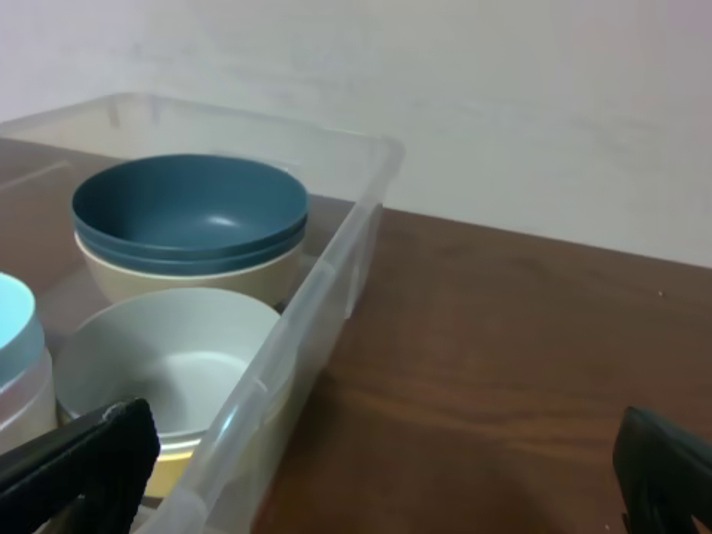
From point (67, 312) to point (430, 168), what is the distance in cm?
40.6

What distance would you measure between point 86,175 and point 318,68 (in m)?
0.276

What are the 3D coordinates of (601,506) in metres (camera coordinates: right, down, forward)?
(0.144, 0.141, 0.274)

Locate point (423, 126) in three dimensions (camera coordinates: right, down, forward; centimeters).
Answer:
(8.0, -16.4, 56.0)

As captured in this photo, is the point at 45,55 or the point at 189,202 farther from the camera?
the point at 45,55

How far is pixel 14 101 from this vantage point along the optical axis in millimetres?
673

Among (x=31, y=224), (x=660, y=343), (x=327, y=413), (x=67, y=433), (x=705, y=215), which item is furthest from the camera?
(x=705, y=215)

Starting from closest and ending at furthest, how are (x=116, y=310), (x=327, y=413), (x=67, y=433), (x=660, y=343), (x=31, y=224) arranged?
1. (x=67, y=433)
2. (x=116, y=310)
3. (x=327, y=413)
4. (x=31, y=224)
5. (x=660, y=343)

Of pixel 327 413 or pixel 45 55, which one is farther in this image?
pixel 45 55

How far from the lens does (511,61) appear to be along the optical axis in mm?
505

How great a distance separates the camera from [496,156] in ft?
1.830

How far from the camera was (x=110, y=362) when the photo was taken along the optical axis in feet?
0.945

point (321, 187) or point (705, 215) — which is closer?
point (321, 187)

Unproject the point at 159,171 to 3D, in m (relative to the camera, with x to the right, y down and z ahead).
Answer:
(-0.160, -0.078, 0.400)

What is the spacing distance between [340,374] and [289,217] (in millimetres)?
132

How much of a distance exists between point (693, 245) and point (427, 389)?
0.421m

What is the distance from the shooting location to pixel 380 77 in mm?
543

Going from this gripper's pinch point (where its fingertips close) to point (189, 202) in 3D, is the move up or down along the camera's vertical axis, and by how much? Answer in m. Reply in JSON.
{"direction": "up", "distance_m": 0.090}

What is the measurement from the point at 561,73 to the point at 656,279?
0.249 m

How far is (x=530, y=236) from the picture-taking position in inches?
23.15

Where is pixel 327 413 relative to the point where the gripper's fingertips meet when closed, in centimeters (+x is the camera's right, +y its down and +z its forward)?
(-2.3, 6.3, 22.9)

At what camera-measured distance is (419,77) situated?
53.4 cm

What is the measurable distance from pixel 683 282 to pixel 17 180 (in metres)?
0.632

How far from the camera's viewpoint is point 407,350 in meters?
0.386

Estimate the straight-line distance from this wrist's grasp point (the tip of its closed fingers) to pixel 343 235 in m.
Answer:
0.175

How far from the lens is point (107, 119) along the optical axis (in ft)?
1.401

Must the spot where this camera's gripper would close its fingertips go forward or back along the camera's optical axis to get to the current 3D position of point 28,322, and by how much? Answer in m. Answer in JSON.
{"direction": "forward", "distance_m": 0.108}
